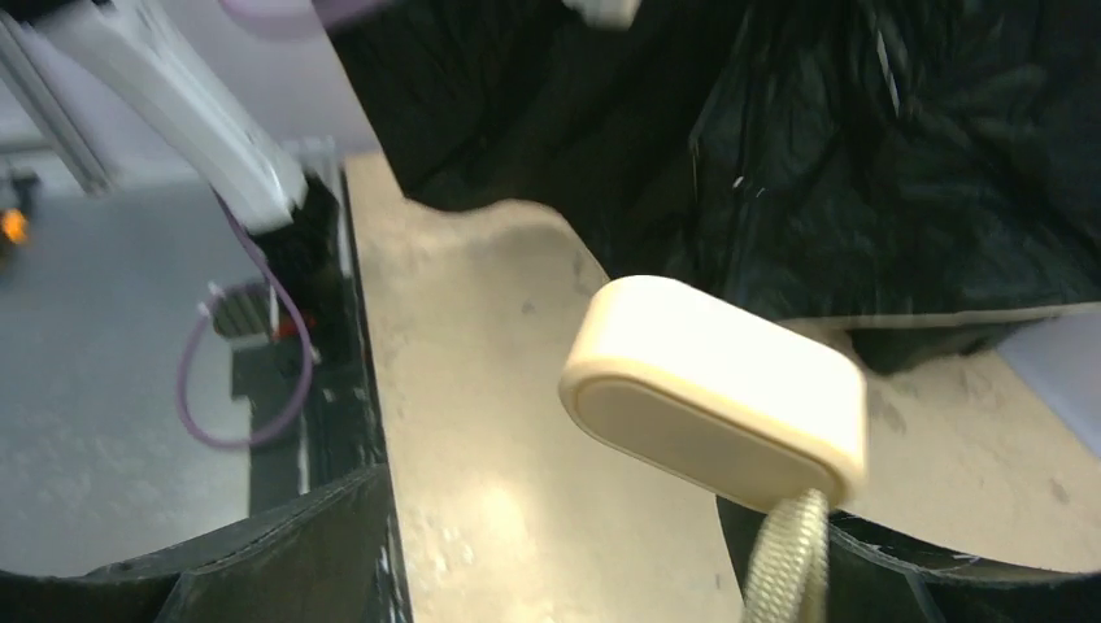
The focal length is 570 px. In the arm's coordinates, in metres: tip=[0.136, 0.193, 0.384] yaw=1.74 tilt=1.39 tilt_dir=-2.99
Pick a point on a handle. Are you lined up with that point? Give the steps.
Handle: pixel (714, 390)
Spot straight below the gripper: below the picture
Error right in the picture ≈ 0.020 m
Error up in the picture ≈ -0.021 m (measured in the arm's xy plane; from this camera angle, the point appears above the landing spot)
Picture right, in the arm's axes = (cos(yaw), sin(yaw)) = (cos(1.74), sin(1.74)) = (-0.168, 0.986)
Picture up, in the arm's axes = (-sin(yaw), cos(yaw)) = (-0.986, -0.168)
Move = error right × picture right + error up × picture up = 0.020 × (-0.168, 0.986) + (-0.021) × (-0.986, -0.168) = (0.017, 0.023) m
Target = tip + move = (0.136, 0.193) + (0.017, 0.023) = (0.153, 0.216) m
Distance to move = √(0.017² + 0.023²) = 0.029 m
Lined up (within 0.02 m)? 0.029 ≥ 0.02, so no
